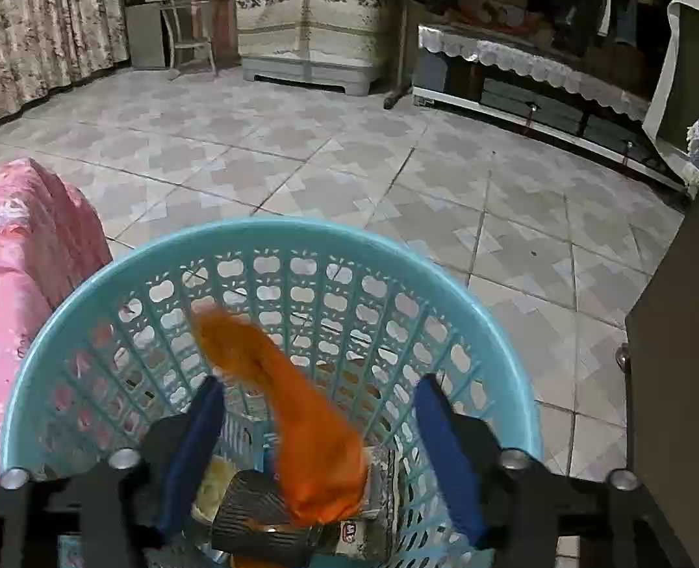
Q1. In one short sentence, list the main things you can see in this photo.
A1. A blue basket with an orange item and other objects in it, pink cloth, a tiled floor, curtains, a chair and some furniture are in view.

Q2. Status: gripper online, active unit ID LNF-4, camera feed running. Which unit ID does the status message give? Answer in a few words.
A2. LNF-4

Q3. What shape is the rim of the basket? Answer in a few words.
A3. Round, like a circle

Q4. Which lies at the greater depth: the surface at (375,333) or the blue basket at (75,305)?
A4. The surface at (375,333)

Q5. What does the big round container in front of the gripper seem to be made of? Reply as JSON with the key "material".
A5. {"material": "plastic"}

